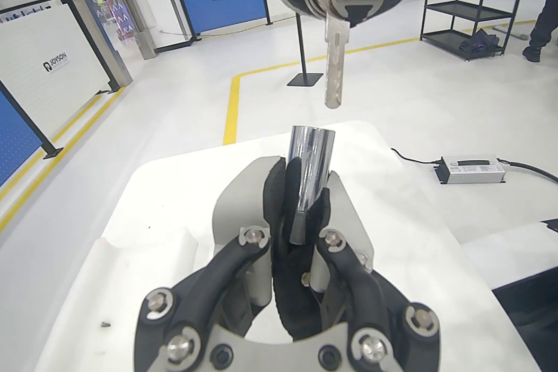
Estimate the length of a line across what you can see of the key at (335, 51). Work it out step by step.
Actual span ~ 3.6 cm
Edges: (332, 108), (337, 19)
Span in pixels = sqrt((337 - 332)**2 + (108 - 19)**2) = 89 px
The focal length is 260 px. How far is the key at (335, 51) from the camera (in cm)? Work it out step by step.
Depth = focal length * actual span / span in pixels = 260 * 3.6 / 89 = 10.5 cm
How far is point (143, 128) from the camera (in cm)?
231.4
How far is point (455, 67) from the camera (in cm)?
211.8
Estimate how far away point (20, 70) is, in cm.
205.0
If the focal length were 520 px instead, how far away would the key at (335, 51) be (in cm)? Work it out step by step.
Depth = focal length * actual span / span in pixels = 520 * 3.6 / 89 = 21.0 cm
